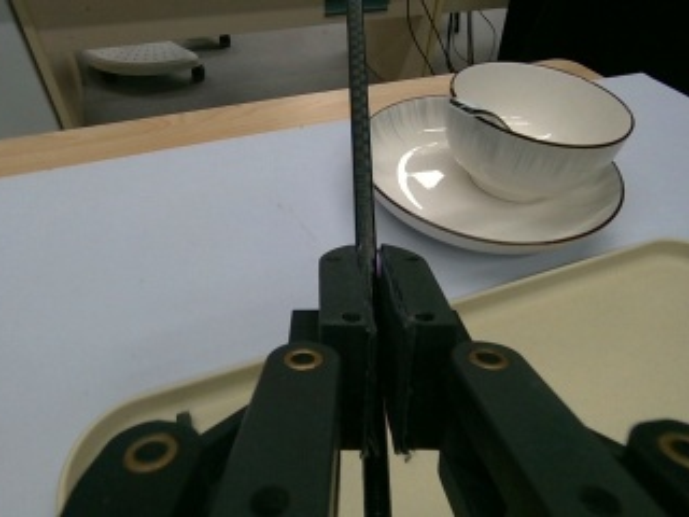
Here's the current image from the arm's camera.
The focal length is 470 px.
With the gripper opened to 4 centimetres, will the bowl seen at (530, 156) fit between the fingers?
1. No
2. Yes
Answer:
1.
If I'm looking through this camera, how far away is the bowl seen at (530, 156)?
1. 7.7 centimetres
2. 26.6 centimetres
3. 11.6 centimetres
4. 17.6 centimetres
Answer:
2.
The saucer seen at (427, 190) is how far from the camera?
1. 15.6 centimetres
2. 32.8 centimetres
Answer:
2.
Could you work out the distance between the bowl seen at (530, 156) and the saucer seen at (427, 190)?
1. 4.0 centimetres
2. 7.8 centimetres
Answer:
2.
